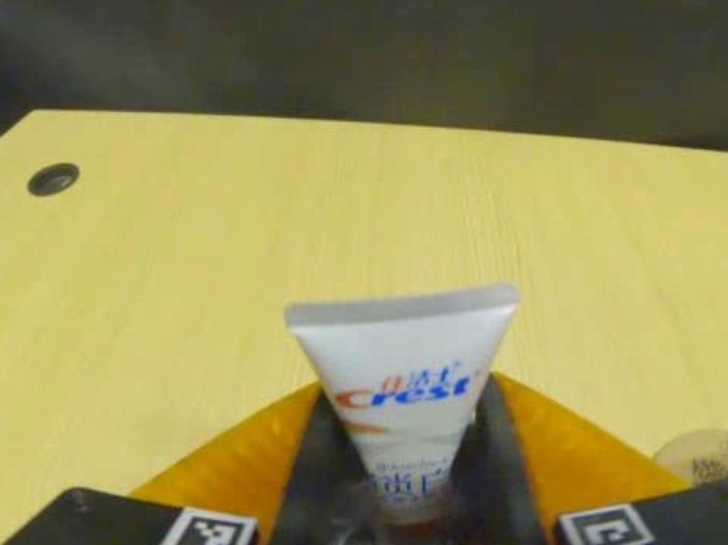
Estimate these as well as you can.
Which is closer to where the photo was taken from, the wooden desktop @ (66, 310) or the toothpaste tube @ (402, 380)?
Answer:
toothpaste tube
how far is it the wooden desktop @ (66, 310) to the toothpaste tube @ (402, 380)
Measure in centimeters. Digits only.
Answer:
32.2
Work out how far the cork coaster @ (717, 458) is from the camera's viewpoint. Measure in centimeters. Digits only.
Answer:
22.7
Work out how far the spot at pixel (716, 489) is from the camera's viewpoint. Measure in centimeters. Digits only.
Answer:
7.1
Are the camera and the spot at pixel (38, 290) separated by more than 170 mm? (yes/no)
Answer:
yes
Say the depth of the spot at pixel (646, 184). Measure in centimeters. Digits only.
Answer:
45.3
